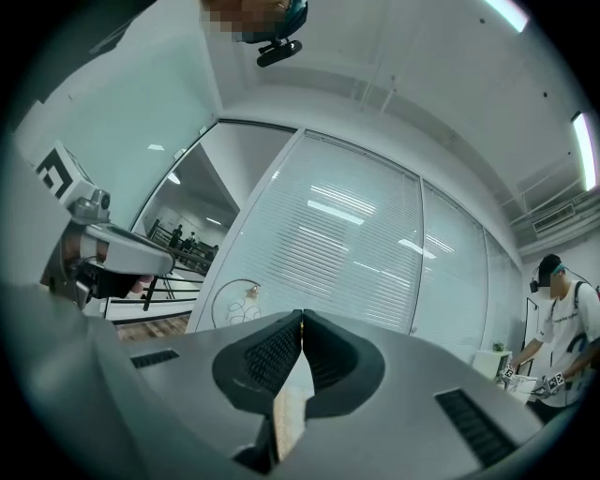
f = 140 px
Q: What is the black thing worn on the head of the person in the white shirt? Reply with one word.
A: Cap
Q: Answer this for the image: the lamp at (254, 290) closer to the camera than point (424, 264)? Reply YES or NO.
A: YES
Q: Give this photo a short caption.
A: Gripper view of a bright office
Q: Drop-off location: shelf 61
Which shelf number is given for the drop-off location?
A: The drop-off location is shelf 61.
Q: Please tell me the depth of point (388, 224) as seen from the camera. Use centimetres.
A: Roughly 78.9 cm
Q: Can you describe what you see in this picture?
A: A fisheye view past a gripper's dark jaws shows a white room with glass partitions and blinds, another gripper-like device on the left, and a person in a white shirt and black cap on the right.
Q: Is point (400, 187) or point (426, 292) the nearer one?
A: Point (426, 292)
